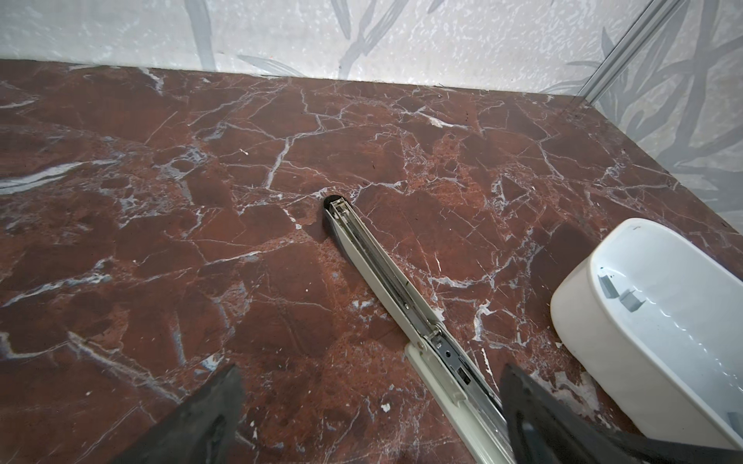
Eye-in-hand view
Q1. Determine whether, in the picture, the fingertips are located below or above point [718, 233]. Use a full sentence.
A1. The fingertips appear below point [718, 233] in the picture.

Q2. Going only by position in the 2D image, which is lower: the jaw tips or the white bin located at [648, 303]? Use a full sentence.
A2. In the 2D image, the jaw tips appear lower than the white bin located at [648, 303].

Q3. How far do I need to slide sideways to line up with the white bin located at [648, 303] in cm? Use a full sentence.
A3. The horizontal offset in the image from the tool tip to the white bin is 30.1cm right.

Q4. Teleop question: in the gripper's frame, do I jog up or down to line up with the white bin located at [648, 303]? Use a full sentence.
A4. In the gripper frame, the vertical direction toward the white bin located at [648, 303] is down.

